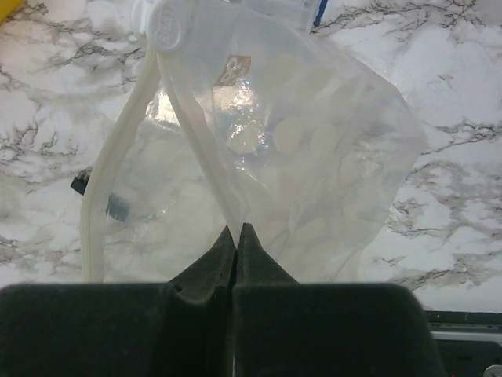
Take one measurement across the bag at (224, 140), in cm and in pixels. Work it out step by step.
Real size: about 35.1 cm
Opposite edges: (107, 140), (425, 141)
Size in pixels = sqrt((425 - 107)^2 + (141 - 140)^2) = 318 px
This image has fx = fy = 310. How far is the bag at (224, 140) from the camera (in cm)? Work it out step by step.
Distance = focal length * real size / size in pixels = 310 * 35.1 / 318 = 34.2 cm
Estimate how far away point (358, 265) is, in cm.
35.2
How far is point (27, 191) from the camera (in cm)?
38.6
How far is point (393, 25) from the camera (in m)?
0.302
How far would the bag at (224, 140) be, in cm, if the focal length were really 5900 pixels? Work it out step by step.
Distance = focal length * real size / size in pixels = 5900 * 35.1 / 318 = 651.2 cm
